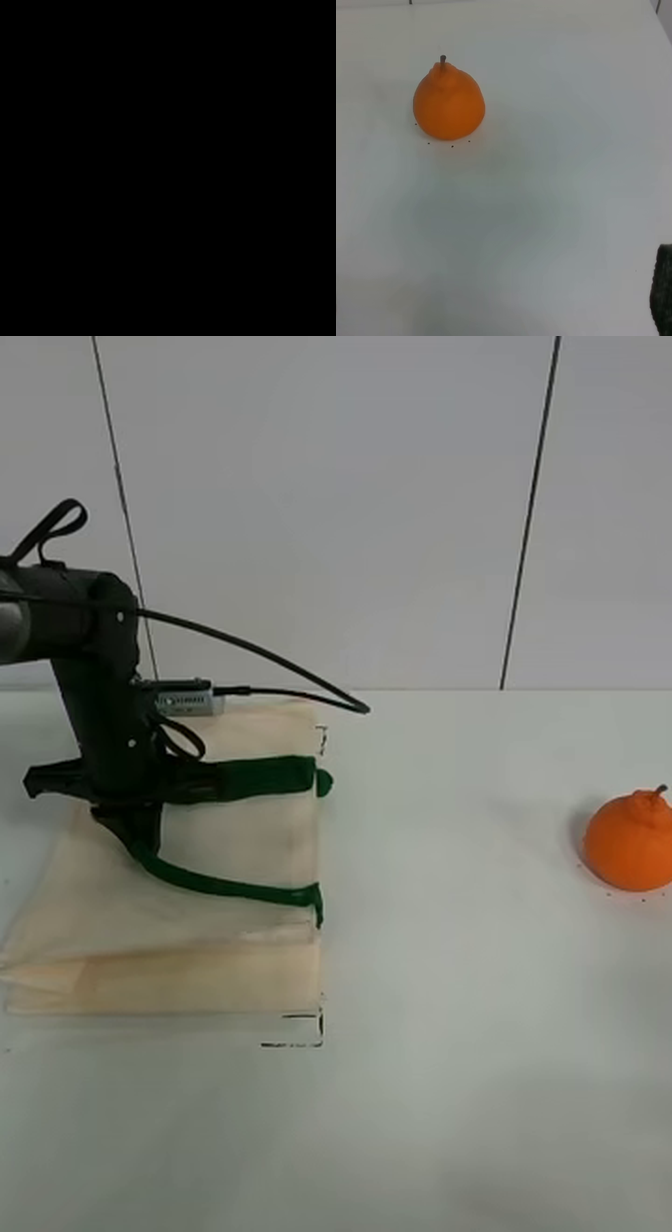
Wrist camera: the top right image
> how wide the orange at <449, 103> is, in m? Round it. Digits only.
0.08
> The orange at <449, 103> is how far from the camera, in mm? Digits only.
461
